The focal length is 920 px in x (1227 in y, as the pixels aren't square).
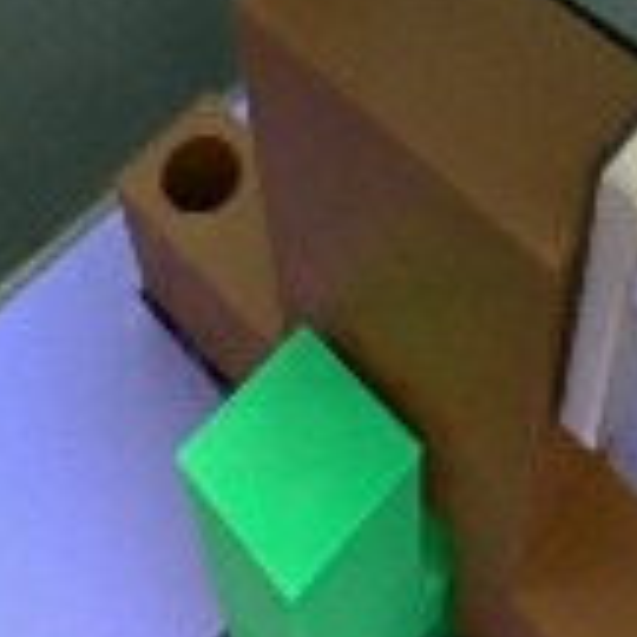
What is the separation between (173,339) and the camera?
24.3cm

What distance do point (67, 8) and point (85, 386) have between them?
0.420ft

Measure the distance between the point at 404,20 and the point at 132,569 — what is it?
12.0 cm

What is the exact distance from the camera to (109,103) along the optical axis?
342 mm

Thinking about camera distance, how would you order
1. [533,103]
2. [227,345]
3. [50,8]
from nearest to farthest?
[533,103], [227,345], [50,8]

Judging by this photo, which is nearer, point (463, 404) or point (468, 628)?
point (463, 404)

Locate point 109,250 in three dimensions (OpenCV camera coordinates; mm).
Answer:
(-57, -13, 259)

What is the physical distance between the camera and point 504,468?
143mm

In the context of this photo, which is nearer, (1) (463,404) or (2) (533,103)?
(2) (533,103)

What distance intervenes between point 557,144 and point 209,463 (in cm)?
7.2

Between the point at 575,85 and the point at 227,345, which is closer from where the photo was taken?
the point at 575,85

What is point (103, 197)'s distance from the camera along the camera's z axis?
1.150 ft

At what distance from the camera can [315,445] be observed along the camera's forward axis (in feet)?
0.515

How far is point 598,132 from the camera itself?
118mm

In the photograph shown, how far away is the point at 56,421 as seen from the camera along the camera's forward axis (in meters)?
0.232

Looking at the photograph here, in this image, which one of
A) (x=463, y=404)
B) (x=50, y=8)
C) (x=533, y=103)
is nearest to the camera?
(x=533, y=103)

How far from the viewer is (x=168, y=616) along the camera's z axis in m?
0.203

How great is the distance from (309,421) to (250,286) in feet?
0.162

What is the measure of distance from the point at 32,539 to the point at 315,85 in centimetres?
12.4

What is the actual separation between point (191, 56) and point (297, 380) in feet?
0.709

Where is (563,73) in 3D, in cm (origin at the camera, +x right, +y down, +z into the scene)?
(3.3, -2.5, 12.4)

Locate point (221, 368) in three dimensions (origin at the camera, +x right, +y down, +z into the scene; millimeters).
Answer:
(-24, 10, 231)

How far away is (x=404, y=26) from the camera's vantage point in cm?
13.1
